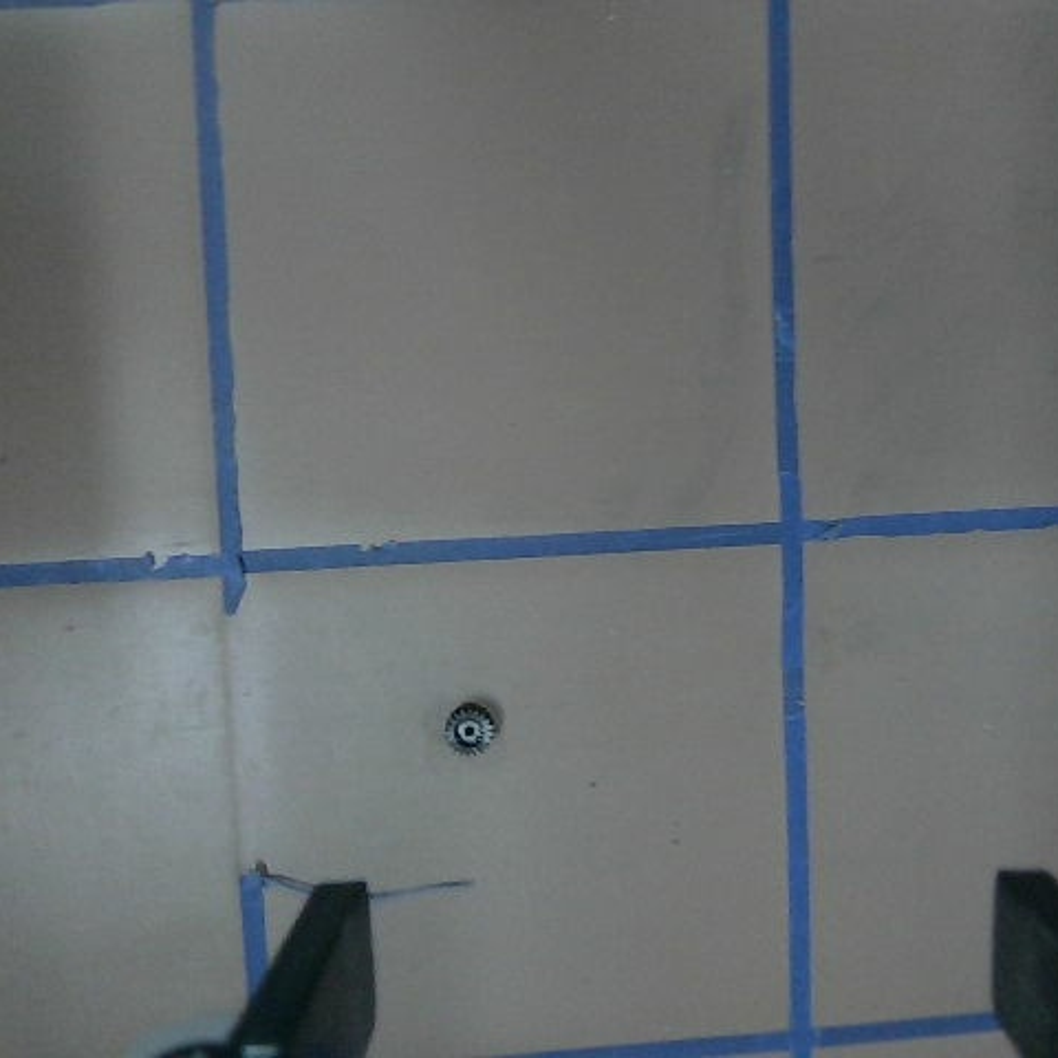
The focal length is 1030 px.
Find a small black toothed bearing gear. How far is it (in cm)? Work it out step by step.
Pixel: (470, 728)
Endpoints: (459, 752), (483, 705)
Size in the image = √((483 - 459)² + (752 - 705)²) = 53 px
Actual size ≈ 2.4 cm
Distance = focal length × actual size / size in the image = 1030 × 2.4 / 53 = 46.6 cm
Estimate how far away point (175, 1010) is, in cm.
45.8
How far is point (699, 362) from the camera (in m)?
0.453
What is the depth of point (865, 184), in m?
0.452
